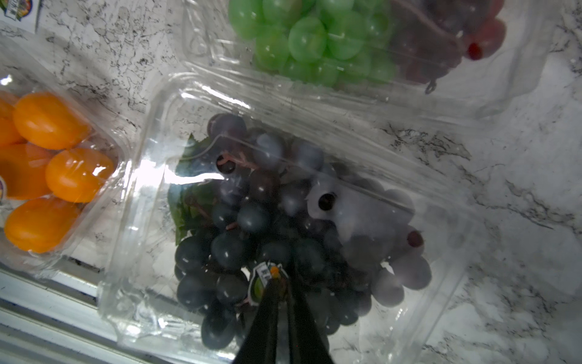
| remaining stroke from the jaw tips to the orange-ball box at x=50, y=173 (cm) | 4.6 |
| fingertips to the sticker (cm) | 1.3 |
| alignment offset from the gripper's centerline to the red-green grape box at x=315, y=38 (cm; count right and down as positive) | (1.4, -9.9) |
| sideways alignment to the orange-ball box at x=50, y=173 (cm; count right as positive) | -14.1 |
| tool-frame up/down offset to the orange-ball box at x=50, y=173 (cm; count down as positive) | -3.5 |
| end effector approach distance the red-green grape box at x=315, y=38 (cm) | 5.0 |
